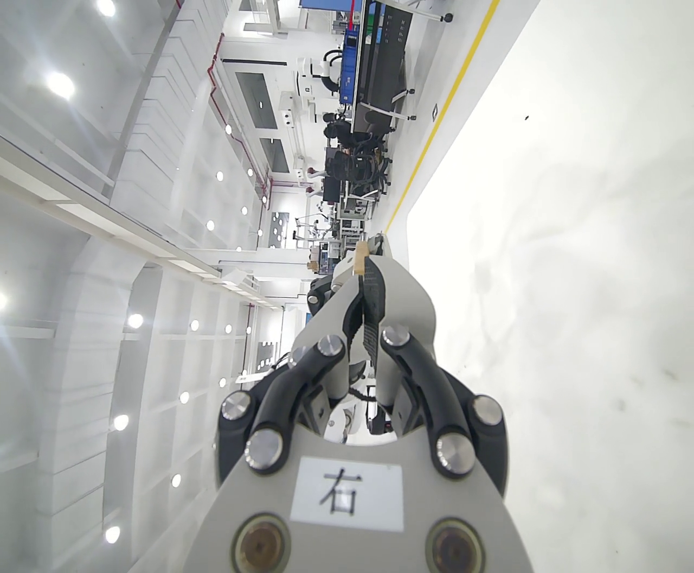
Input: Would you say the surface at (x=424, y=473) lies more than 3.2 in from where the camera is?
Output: No
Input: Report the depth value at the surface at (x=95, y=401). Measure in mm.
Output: 2784 mm.
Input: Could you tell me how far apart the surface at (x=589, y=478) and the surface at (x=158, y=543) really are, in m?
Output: Close to 5.724 m.
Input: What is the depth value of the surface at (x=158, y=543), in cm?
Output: Estimated at 332.6 cm.
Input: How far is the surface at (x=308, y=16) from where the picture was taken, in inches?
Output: The surface at (x=308, y=16) sits about 162.6 in away.
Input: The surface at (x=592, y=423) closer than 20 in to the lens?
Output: Yes
